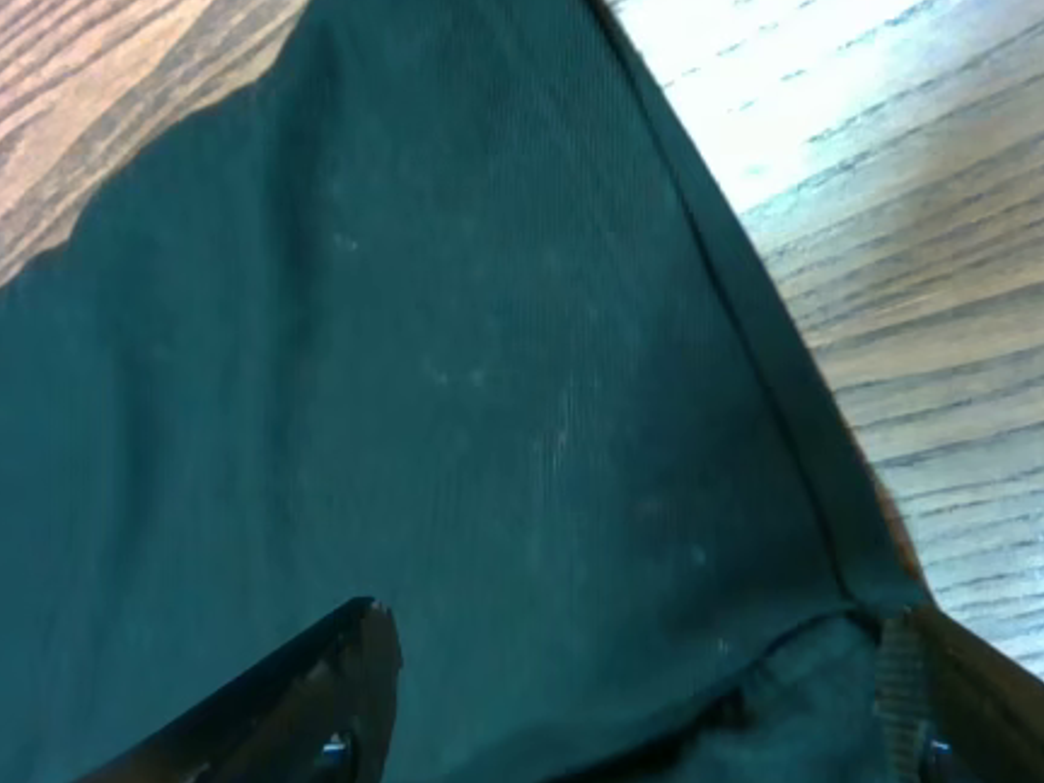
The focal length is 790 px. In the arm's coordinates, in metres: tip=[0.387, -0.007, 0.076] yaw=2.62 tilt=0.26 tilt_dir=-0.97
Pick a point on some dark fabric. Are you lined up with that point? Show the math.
Dark fabric: pixel (392, 366)
Spot straight below the gripper: (728, 398)
Error right in the picture ≈ -0.083 m
Error up in the picture ≈ 0.001 m
Picture right, in the arm's axes = (cos(yaw), sin(yaw)) = (cos(2.62), sin(2.62)) = (-0.867, 0.498)
Picture up, in the arm's axes = (-sin(yaw), cos(yaw)) = (-0.498, -0.867)
Move = error right × picture right + error up × picture up = -0.083 × (-0.867, 0.498) + 0.001 × (-0.498, -0.867) = (0.071, -0.042) m
Goal = tip + move = (0.387, -0.007) + (0.071, -0.042) = (0.458, -0.049) m
Length of the move = √(0.071² + (-0.042)²) = 0.082 m
Lined up (within 0.02 m)? 0.082 ≥ 0.02, so no
